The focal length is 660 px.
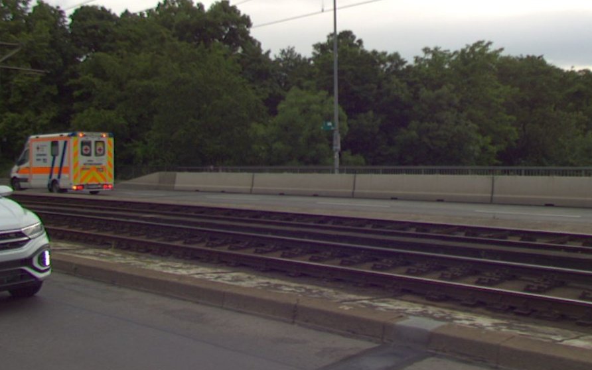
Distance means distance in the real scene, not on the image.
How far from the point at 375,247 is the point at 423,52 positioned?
4224 cm

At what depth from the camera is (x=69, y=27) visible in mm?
57915

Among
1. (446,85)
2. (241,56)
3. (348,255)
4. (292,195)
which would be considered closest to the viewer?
(348,255)

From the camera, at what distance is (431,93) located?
5131 centimetres

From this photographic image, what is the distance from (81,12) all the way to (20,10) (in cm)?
523

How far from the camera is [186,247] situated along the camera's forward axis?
39.8ft

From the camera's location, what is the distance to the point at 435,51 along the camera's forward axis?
5090 centimetres

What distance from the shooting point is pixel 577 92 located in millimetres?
73752

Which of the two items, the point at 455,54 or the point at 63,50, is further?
the point at 63,50

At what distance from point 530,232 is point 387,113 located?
31.5m

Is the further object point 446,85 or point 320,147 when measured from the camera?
point 446,85

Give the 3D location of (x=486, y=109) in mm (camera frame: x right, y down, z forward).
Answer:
(15159, -5880, 51503)

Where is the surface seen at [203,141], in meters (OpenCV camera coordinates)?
(-5.12, -2.39, 37.39)

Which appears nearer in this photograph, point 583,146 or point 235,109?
point 235,109

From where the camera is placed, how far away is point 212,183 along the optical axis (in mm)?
32225

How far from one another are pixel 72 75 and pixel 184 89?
18.6 m

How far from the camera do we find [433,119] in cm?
4340

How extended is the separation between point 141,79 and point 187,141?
12.8 metres

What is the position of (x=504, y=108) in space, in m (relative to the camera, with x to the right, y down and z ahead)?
(17.97, -6.35, 55.51)

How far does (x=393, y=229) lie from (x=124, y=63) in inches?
1516

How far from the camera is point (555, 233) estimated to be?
11667mm

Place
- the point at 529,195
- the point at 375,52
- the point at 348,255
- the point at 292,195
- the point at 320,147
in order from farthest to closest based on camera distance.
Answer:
the point at 375,52
the point at 320,147
the point at 292,195
the point at 529,195
the point at 348,255

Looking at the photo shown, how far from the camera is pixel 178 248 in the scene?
35.6 ft
